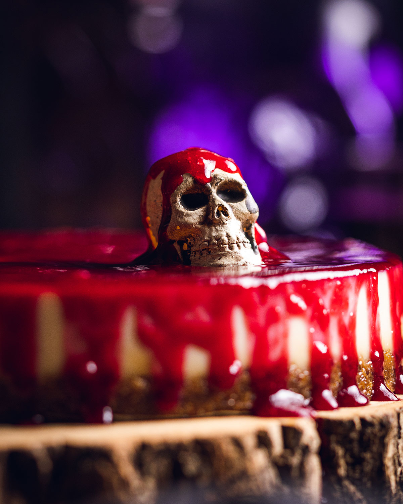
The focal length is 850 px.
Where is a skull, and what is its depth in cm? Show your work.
Pixel: (200, 210)
Opposite edges: (157, 162), (251, 264)
Size in the image = √((251 − 157)² + (264 − 162)²) = 139 px
Physical size ≈ 6.0 cm
Depth = focal length × physical size / size in the image = 850 × 6.0 / 139 = 36.7 cm
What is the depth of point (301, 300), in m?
0.356
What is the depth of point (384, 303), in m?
0.374
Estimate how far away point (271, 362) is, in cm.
35.2
